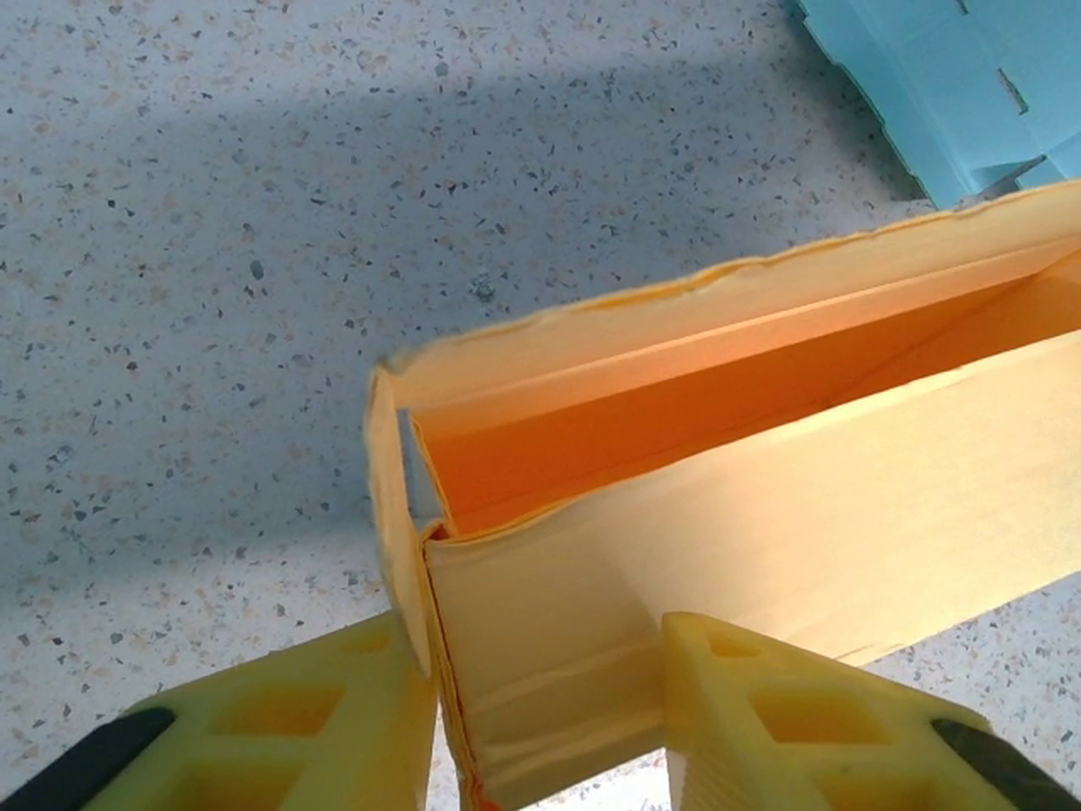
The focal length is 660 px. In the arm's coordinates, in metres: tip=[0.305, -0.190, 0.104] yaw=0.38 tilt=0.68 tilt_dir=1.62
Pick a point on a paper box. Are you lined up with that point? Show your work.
Paper box: pixel (813, 446)
Spot straight below the gripper: (549, 646)
Offset right in the image ~ 0.041 m
Offset up in the image ~ 0.029 m
Image right, in the arm's axes = (cos(yaw), sin(yaw)) = (cos(0.38), sin(0.38)) = (0.929, 0.371)
Image up, in the arm's axes = (-sin(yaw), cos(yaw)) = (-0.371, 0.929)
Move = offset right * image right + offset up * image up = 0.041 * (0.929, 0.371) + 0.029 * (-0.371, 0.929) = (0.027, 0.042) m
Target = tip + move = (0.305, -0.190) + (0.027, 0.042) = (0.332, -0.148) m
Distance to move = sqrt(0.027**2 + 0.042**2) = 0.050 m
Lined up (within 0.02 m)? 0.050 >= 0.02, so no
